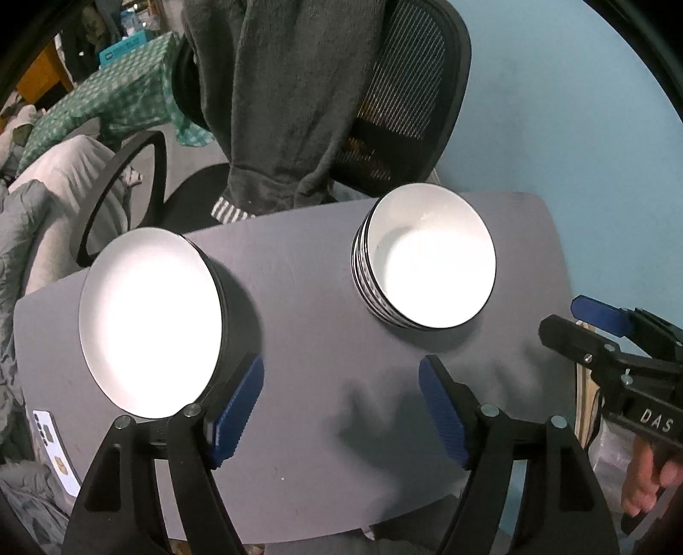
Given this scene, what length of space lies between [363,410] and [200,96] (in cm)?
49.5

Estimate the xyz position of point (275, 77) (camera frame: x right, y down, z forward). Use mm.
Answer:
(-86, -282, 259)

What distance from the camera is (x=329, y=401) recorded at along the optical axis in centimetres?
23.4

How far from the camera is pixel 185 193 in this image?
44.5 centimetres

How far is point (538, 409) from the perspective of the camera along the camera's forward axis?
0.267m

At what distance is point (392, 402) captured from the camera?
0.242 metres

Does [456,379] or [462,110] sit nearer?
[456,379]

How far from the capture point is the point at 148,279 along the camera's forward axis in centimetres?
20.5

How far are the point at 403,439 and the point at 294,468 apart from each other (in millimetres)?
116

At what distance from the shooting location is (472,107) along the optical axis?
0.399 metres

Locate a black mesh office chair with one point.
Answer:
(410, 98)

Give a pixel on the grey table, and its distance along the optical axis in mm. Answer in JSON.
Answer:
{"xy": [325, 308], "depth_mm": 247}

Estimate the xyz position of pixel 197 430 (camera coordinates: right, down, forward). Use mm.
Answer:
(-43, 43, 63)

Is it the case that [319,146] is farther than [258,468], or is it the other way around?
[319,146]

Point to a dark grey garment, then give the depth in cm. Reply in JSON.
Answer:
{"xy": [290, 94], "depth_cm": 28.2}

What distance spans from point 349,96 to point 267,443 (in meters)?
0.408

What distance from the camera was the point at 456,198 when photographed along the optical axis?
18.6 cm

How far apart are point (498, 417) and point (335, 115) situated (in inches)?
14.48

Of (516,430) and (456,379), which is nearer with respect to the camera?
(516,430)

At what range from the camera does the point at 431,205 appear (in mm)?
202
